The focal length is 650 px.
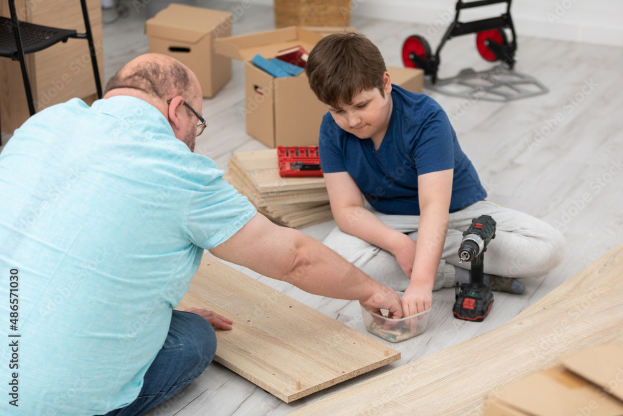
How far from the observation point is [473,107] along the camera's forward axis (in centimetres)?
325

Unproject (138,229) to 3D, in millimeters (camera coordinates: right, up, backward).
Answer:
(-285, -35, -1070)

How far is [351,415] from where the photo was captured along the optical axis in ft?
4.17

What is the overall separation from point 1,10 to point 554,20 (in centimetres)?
332

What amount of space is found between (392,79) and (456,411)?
71.6 inches

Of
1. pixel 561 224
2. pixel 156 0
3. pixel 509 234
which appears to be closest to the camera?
pixel 509 234

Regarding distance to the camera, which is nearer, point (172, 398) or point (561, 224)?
point (172, 398)

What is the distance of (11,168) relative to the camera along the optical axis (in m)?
1.07

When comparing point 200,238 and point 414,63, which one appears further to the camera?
point 414,63

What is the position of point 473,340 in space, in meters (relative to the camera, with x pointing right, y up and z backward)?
(0.37, -0.30, -1.50)

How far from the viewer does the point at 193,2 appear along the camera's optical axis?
15.0 ft

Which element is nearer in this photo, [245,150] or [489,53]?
[245,150]

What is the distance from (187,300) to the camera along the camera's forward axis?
171 centimetres

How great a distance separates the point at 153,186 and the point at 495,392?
0.71 m

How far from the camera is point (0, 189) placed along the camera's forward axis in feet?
3.49

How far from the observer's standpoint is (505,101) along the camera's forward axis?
3316 mm

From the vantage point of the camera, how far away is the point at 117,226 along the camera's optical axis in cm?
105

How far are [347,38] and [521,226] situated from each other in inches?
28.1

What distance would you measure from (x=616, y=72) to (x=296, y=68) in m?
2.07

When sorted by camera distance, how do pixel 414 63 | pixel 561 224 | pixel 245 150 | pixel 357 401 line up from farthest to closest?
pixel 414 63
pixel 245 150
pixel 561 224
pixel 357 401

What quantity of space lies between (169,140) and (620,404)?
868 mm

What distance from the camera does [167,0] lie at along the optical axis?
4.49m

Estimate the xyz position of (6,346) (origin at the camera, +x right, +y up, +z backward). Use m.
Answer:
(-0.50, -0.23, -1.06)
